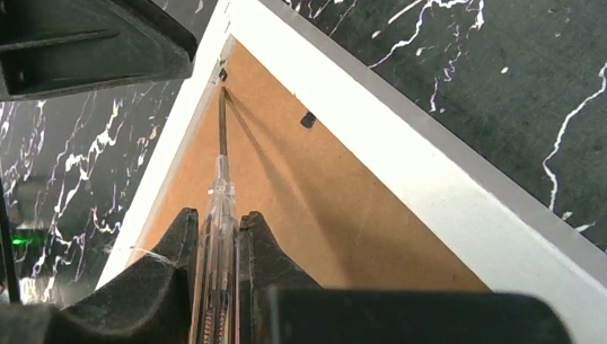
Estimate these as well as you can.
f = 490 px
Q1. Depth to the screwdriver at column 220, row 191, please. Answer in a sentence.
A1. The screwdriver at column 220, row 191 sits 15.6 cm from the camera.

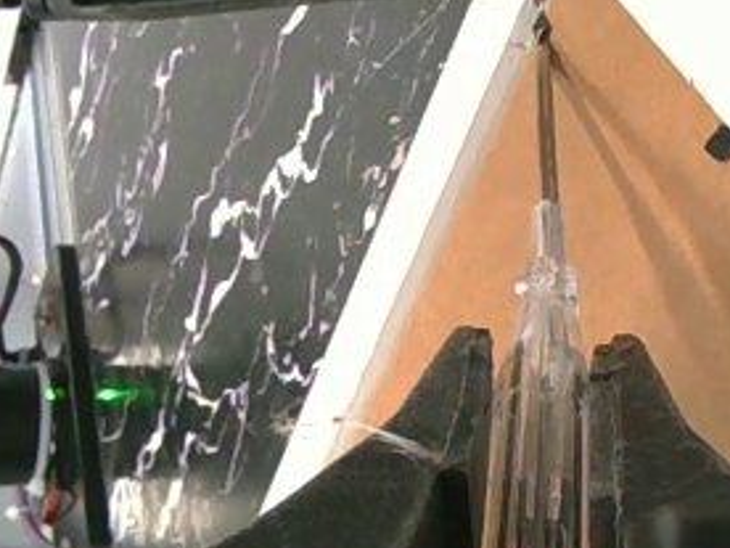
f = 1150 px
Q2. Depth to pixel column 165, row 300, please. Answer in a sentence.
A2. Pixel column 165, row 300 sits 50.5 cm from the camera.

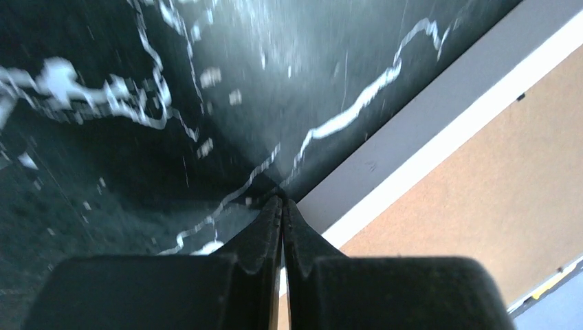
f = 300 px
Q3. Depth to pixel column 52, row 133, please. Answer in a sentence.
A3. Pixel column 52, row 133 sits 9.4 cm from the camera.

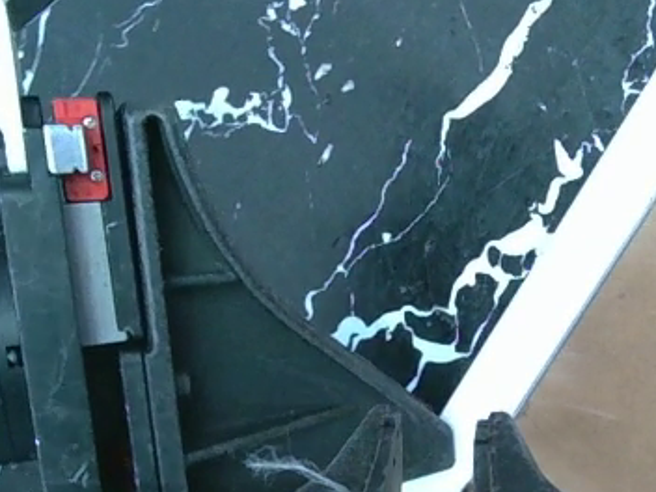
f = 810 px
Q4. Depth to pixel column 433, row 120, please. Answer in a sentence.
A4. Pixel column 433, row 120 sits 26.4 cm from the camera.

